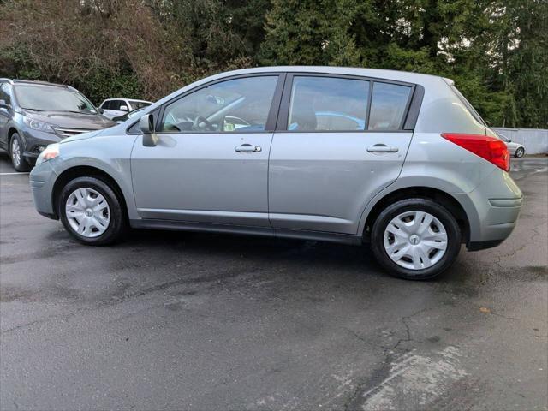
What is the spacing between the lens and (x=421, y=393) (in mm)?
2541

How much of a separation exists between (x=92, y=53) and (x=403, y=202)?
1990 centimetres

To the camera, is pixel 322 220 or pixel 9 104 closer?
pixel 322 220

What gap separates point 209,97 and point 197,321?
7.23ft

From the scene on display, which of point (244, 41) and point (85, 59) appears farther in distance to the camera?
point (244, 41)

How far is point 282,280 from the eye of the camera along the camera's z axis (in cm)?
413

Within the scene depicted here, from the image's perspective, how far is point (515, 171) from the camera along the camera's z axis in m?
15.2

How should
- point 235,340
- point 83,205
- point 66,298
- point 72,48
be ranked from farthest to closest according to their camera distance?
point 72,48, point 83,205, point 66,298, point 235,340

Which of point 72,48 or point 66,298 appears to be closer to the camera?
point 66,298

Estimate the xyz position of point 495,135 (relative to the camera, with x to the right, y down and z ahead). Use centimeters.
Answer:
(195, -61, 414)

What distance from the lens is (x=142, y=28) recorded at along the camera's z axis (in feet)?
70.3

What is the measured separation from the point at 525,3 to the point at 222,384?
31710 millimetres

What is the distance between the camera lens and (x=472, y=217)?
396 cm

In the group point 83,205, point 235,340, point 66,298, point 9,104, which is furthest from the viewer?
point 9,104

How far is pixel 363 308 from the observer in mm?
3592

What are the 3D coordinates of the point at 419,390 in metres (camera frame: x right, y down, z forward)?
(0.79, 1.01, 2.56)

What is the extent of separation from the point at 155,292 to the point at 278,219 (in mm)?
1244

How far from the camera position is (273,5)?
23969 mm

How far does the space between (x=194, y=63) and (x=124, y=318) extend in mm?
21653

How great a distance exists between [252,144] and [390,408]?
2.52 m

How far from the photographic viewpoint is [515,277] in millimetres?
4379

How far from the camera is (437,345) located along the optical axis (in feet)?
10.0

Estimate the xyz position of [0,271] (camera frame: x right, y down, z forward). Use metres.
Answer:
(-2.41, 0.58, 4.14)
